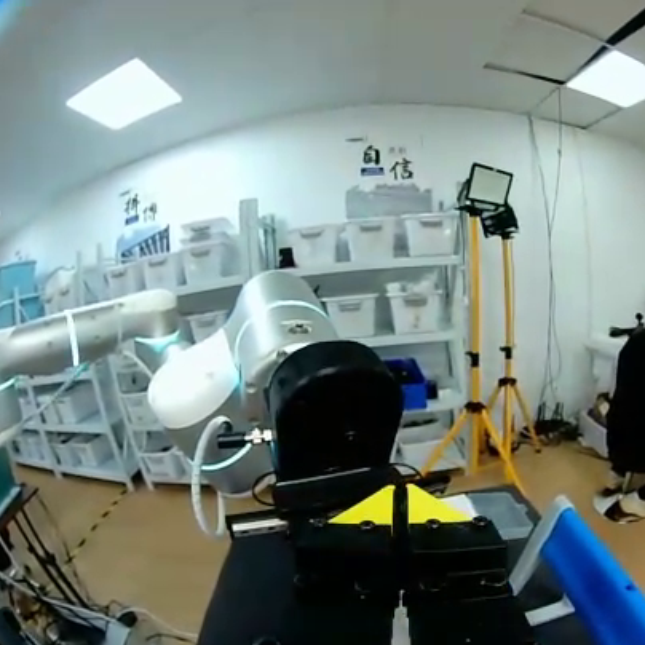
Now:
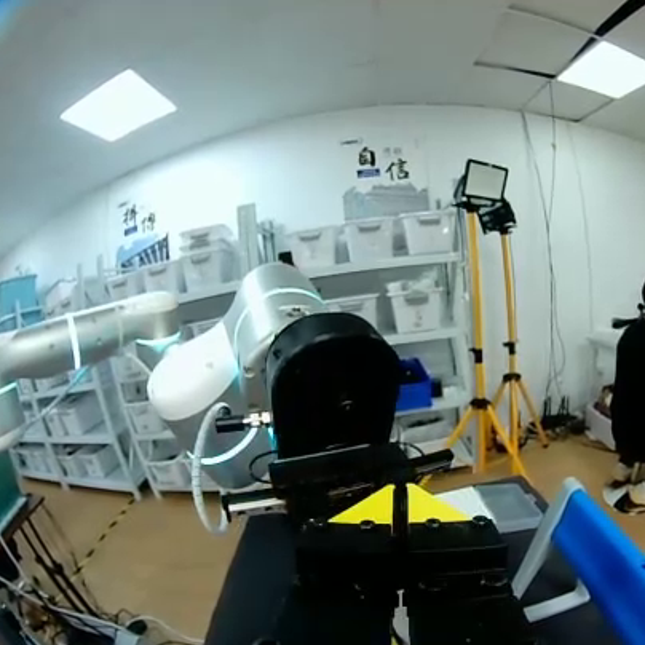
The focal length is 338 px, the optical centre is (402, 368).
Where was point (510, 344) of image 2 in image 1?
[507, 348]
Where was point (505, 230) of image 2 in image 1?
[506, 235]
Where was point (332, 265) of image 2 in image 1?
[333, 264]
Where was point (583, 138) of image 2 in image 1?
[589, 145]
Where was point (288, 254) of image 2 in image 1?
[288, 250]
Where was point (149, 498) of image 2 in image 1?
[141, 489]
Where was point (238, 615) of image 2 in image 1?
[231, 614]
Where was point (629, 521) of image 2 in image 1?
[618, 532]
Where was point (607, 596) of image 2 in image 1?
[590, 612]
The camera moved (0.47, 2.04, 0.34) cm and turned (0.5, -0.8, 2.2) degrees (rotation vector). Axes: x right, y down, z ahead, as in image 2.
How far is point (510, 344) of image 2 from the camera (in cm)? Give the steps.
Same point in image 1: (507, 348)
Lens distortion: small
Corrected for the turn = (507, 348) rotated by (-0.5, 0.8, -2.2) degrees = (511, 347)
Disparity in y = 347 − 344 = 3 px, too small to triangulate
Depth by eye ≈ 197.4 cm
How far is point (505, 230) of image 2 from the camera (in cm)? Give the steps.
Same point in image 1: (506, 235)
Lens distortion: too large to triangulate
Depth by eye ≈ 181.0 cm
